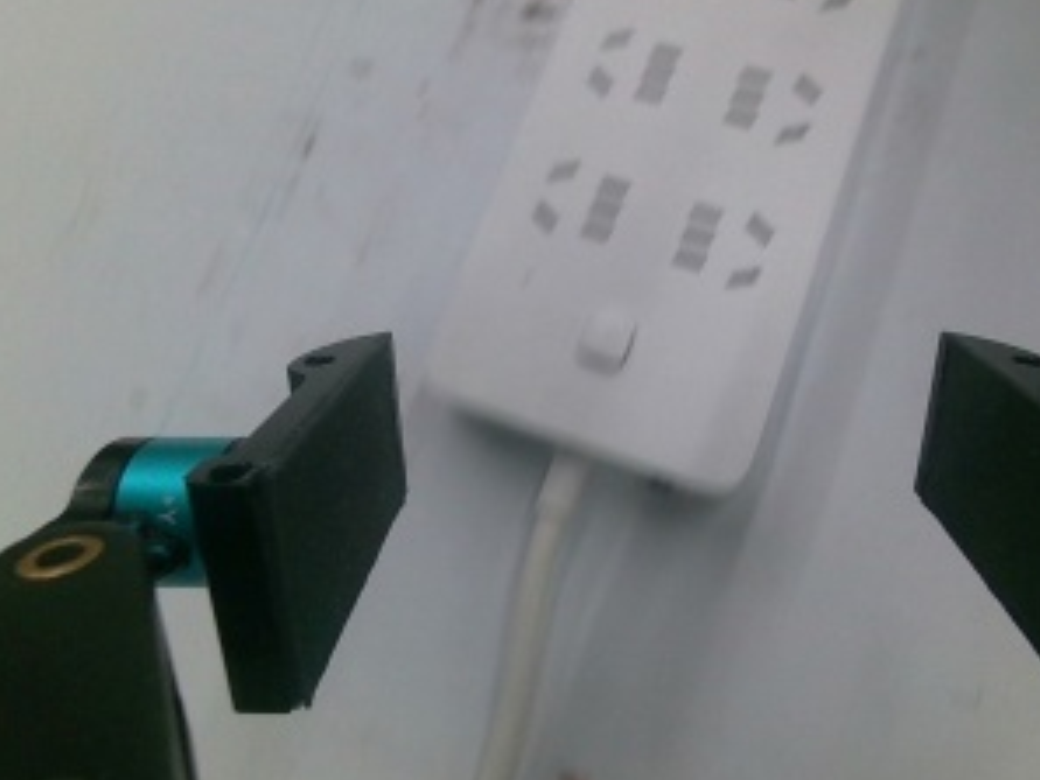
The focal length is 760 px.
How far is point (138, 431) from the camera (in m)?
0.228
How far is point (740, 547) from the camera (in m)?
0.203
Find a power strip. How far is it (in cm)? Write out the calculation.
Pixel: (677, 218)
Endpoints: (523, 130), (825, 231)
Size in pixels = sqrt((825 - 523)**2 + (231 - 130)**2) = 318 px
True size ~ 8.4 cm
Depth = focal length * true size / size in pixels = 760 * 8.4 / 318 = 20.1 cm
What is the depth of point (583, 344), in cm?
19.0
